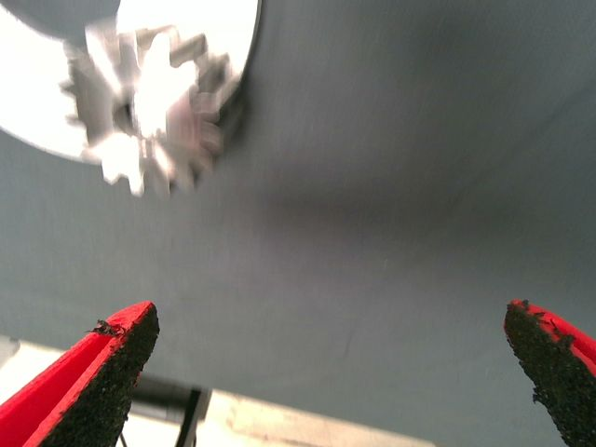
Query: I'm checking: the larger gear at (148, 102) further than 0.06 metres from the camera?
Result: Yes.
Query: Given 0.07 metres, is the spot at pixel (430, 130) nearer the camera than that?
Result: No.
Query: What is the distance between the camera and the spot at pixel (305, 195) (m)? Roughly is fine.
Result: 0.16
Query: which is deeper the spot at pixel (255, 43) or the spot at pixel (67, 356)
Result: spot at pixel (255, 43)
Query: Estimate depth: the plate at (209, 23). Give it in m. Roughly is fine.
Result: 0.12
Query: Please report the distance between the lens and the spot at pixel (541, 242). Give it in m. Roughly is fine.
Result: 0.17
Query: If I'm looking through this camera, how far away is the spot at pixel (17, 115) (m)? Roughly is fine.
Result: 0.14
